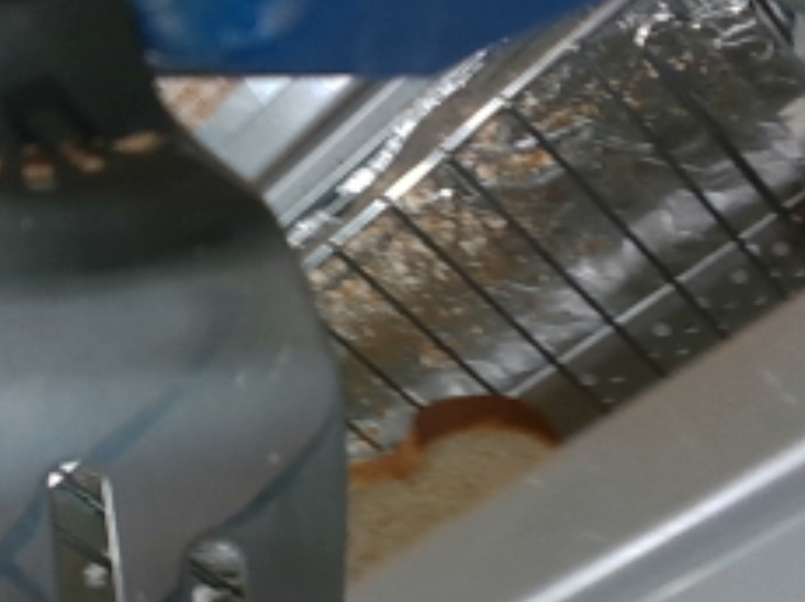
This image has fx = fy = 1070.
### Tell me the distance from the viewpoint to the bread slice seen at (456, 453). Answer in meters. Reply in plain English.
0.29 meters or so.

